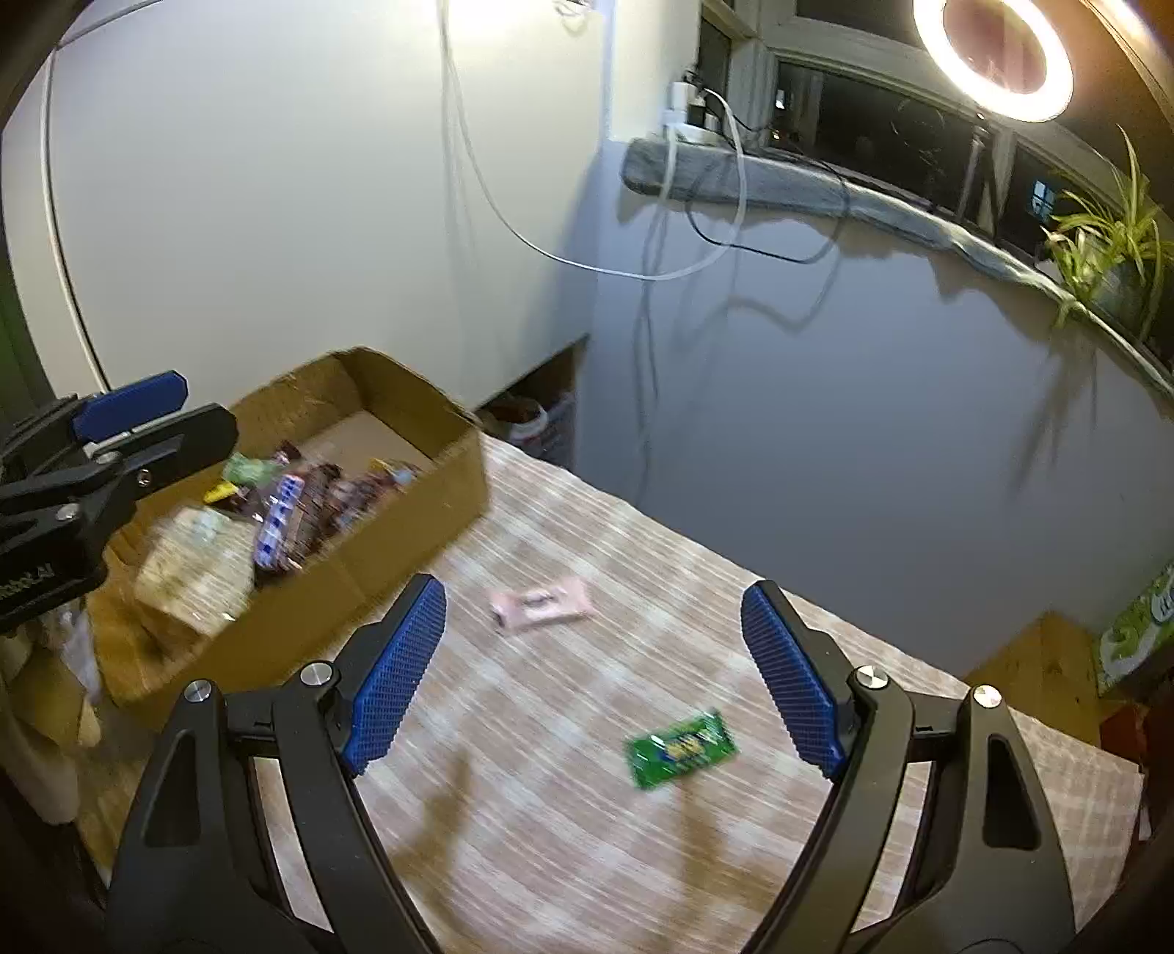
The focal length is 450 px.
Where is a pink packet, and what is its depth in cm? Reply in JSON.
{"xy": [560, 601], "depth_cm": 22.4}
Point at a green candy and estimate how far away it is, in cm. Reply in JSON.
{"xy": [662, 756], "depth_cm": 16.6}
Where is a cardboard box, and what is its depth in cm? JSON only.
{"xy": [356, 405], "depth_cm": 32.7}
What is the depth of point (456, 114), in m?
0.32
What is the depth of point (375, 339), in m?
0.38
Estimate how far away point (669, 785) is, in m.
0.16
